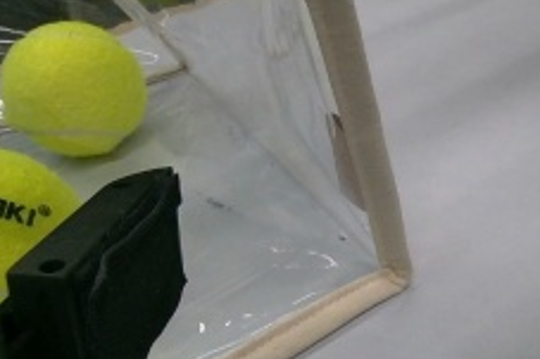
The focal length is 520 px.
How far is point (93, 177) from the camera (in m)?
0.26
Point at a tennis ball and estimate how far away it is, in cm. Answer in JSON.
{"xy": [72, 74], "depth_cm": 24.0}
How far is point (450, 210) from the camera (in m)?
0.21
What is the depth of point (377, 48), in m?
0.34
